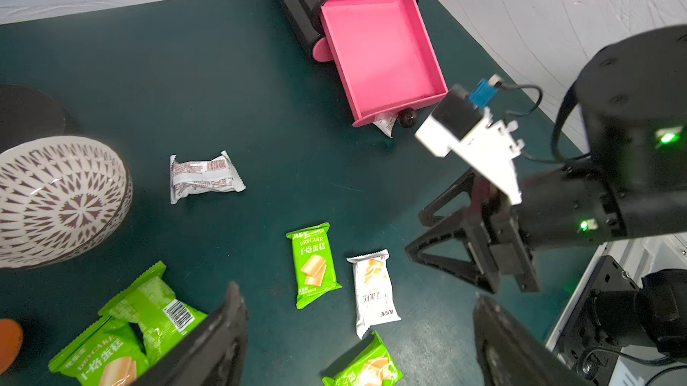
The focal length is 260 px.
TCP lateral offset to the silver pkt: left 7.2 in
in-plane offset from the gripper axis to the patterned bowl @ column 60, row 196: left 11.9 in, down 2.2 in
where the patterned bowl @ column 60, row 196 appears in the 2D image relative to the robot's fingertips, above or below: above
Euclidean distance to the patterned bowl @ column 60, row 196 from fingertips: 13.5 in
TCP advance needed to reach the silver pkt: 7.6 in
